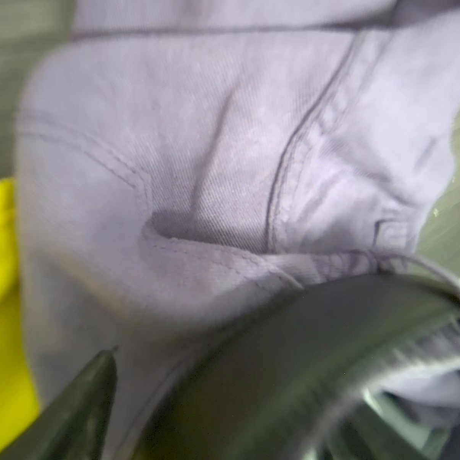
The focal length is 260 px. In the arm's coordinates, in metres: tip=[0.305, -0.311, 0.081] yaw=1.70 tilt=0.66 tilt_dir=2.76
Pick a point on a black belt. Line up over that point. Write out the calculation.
Black belt: at (305, 350)
Where the gripper would land: (165, 320)
Offset right in the picture ≈ 0.019 m
Offset up in the picture ≈ 0.014 m (as if seen from straight overhead; perspective puts the point's pixel below the landing spot)
Picture right, in the arm's axes = (cos(yaw), sin(yaw)) = (cos(1.70), sin(1.70)) = (-0.129, 0.992)
Picture up, in the arm's axes = (-sin(yaw), cos(yaw)) = (-0.992, -0.129)
Move = offset right · picture right + offset up · picture up = 0.019 · (-0.129, 0.992) + 0.014 · (-0.992, -0.129) = (-0.016, 0.017) m
Goal = tip + move = (0.305, -0.311) + (-0.016, 0.017) = (0.289, -0.294) m
Length of the move = √((-0.016)² + 0.017²) = 0.023 m
Lined up to begin with (within 0.02 m)? 0.023 ≥ 0.02, so no
